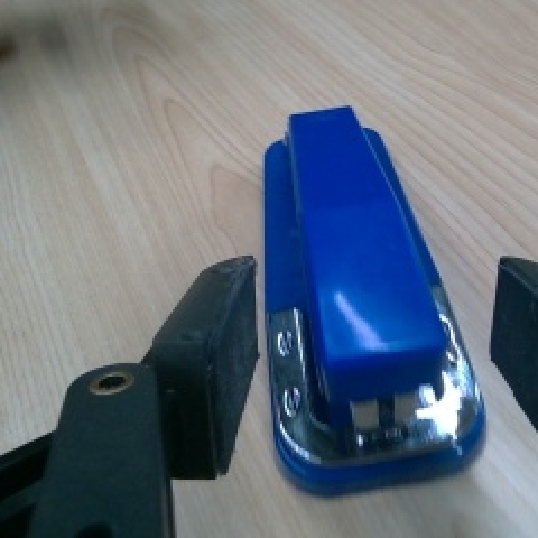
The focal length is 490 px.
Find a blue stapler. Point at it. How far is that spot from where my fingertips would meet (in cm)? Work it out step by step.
Where the fingertips would meet: pixel (376, 297), depth ≈ 11.2 cm
Blue stapler: pixel (375, 395), depth ≈ 9.2 cm
Ahead = object depth - fingertip depth = 9.2 - 11.2 = -2.0 cm
Right of the fingertips ≈ -0.2 cm
Down from the fingertips ≈ 1.7 cm
Distance = sqrt(ahead^2 + right^2 + down^2) = sqrt((-2.0)^2 + (-0.2)^2 + 1.7^2) = 2.6 cm
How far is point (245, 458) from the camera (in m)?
0.136
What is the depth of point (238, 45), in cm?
26.5
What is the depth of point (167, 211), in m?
0.195
